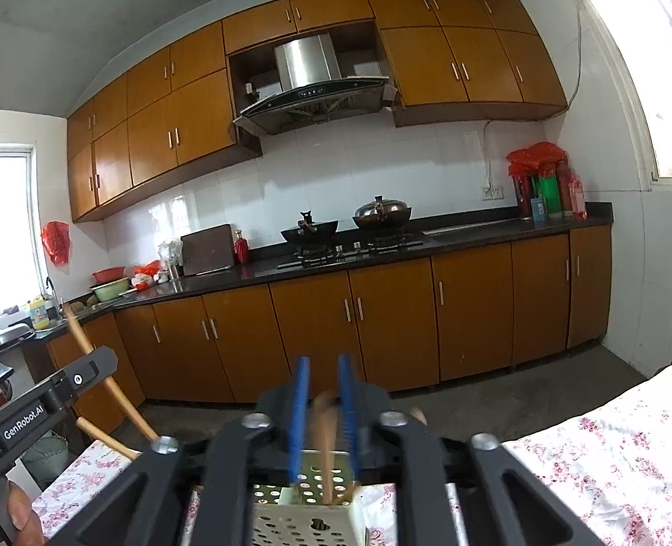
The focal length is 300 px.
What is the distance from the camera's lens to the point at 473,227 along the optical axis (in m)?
1.592

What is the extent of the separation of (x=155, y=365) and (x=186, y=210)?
3.612 ft

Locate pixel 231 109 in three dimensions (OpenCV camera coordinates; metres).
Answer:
(-0.564, -0.912, 1.407)

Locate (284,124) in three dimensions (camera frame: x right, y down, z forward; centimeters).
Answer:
(-30.0, -90.2, 163.7)

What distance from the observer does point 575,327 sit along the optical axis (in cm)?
123.8

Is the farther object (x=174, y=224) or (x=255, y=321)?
(x=174, y=224)

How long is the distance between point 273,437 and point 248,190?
6.431 ft

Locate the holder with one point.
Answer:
[310, 530]

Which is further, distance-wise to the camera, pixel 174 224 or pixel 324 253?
pixel 174 224

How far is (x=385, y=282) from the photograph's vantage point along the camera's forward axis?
4.293 ft

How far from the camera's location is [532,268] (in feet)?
3.995

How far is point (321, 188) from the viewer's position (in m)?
1.808

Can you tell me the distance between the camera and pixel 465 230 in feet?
5.071

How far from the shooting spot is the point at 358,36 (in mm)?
1410

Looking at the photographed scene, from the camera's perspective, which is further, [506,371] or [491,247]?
[506,371]

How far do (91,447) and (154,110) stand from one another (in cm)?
186.8

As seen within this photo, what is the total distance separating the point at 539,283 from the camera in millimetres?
1227

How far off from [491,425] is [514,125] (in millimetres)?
1824
